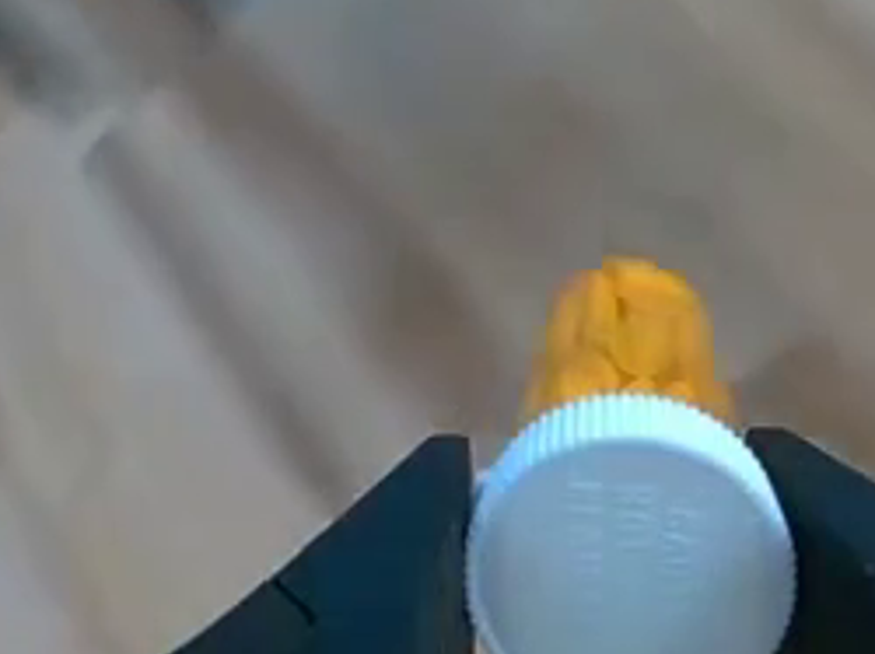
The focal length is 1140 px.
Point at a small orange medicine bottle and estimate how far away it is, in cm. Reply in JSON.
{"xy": [628, 337], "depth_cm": 13.3}
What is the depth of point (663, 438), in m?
0.085
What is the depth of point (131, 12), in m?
0.482
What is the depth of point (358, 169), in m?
0.431
